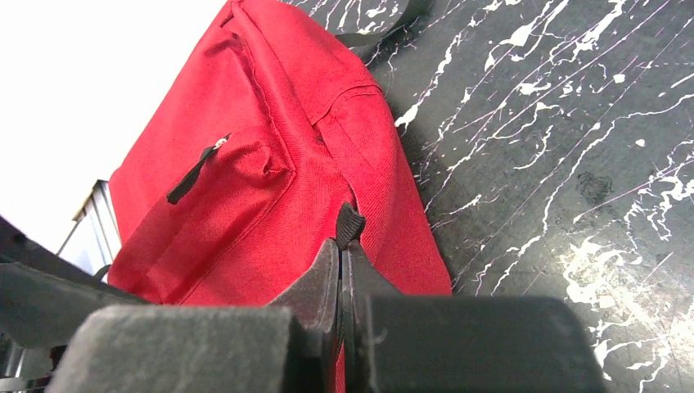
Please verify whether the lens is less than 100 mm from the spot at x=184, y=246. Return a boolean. False
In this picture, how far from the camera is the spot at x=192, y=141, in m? 0.281 m
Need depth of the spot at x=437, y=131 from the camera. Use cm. 30.2 cm
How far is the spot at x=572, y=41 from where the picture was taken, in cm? 26.1 cm
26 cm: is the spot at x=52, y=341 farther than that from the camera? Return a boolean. False
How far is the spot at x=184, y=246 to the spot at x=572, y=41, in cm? 33.1 cm
